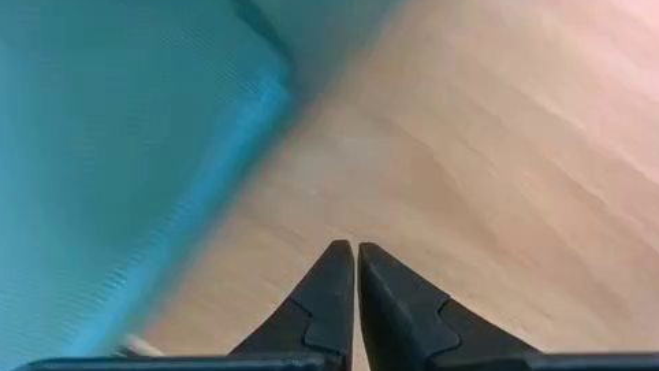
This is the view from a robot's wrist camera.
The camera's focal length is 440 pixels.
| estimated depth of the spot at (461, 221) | 21.3 cm |
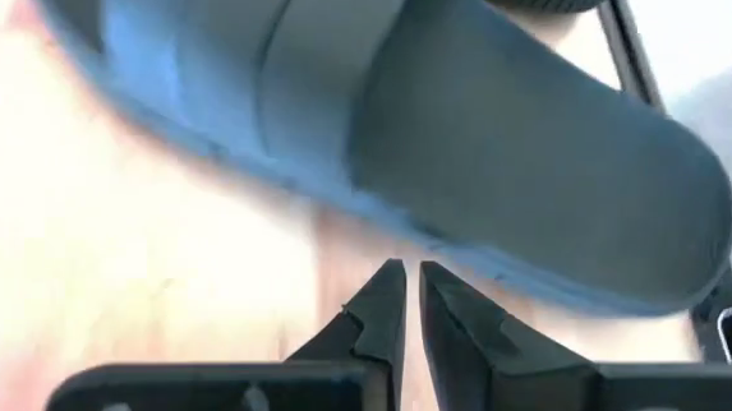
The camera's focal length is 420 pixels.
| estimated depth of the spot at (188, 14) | 8.7 cm |
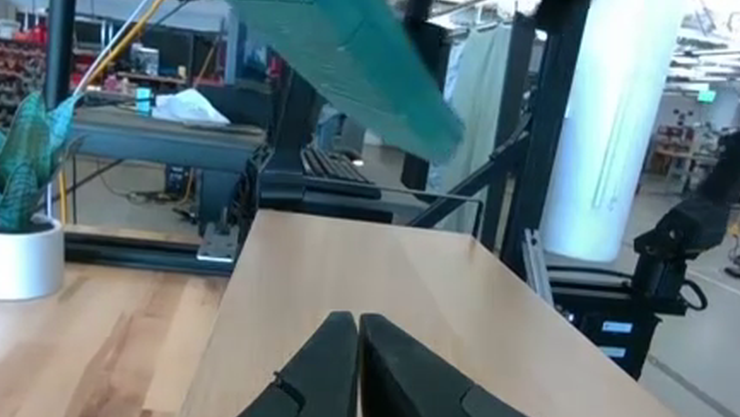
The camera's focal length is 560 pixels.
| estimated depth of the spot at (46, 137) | 52.0 cm |
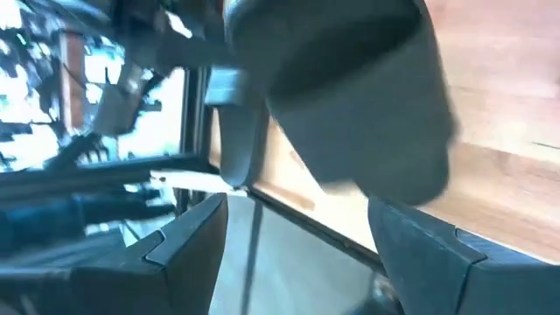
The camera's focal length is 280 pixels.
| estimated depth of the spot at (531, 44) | 21.0 cm |
